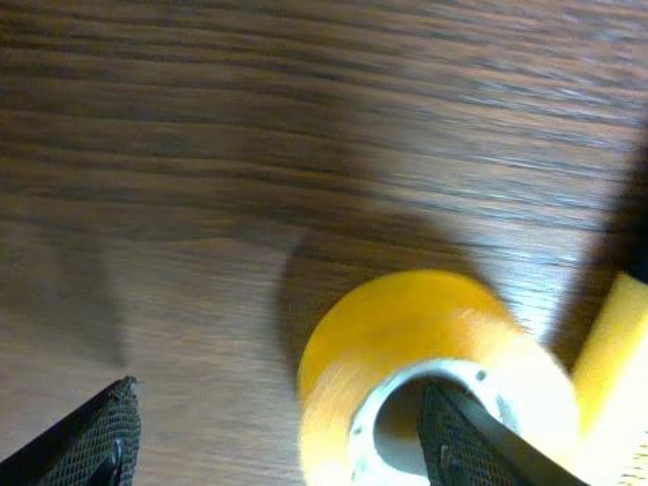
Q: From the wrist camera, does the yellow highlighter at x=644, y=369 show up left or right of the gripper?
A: Right.
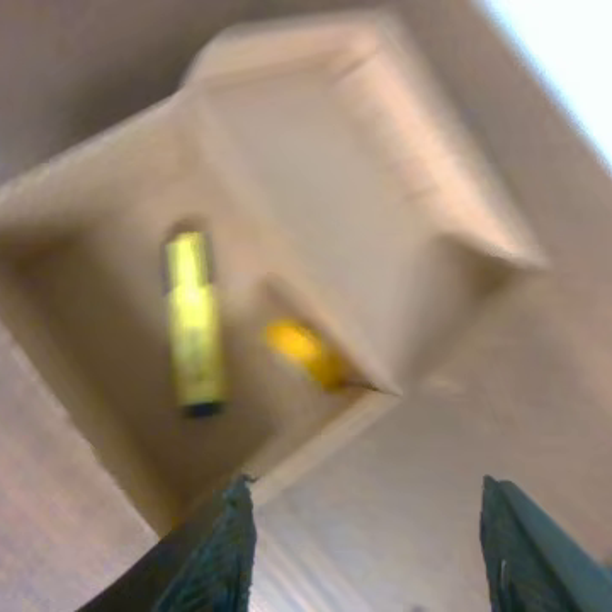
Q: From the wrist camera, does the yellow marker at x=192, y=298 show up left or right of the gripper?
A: Left.
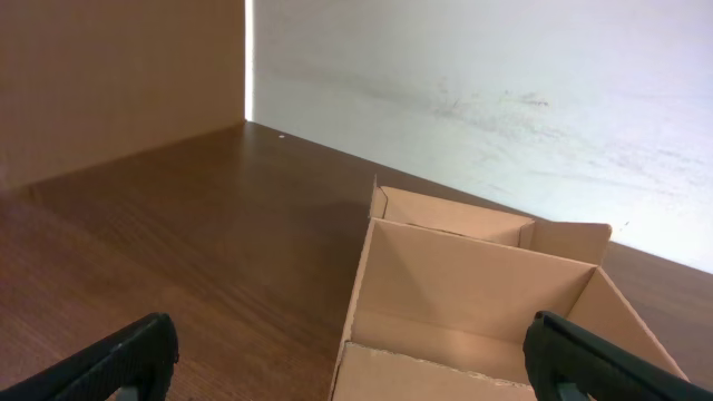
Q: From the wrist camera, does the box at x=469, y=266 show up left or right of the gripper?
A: Right.
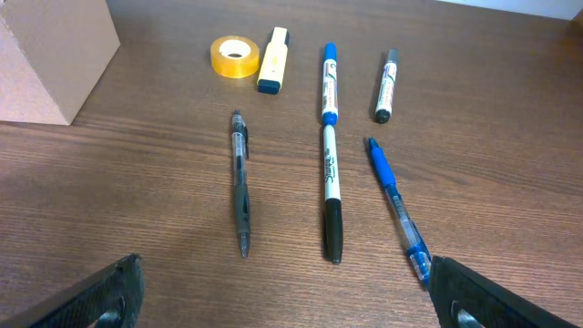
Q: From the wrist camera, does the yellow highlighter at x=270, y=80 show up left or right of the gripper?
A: Left.
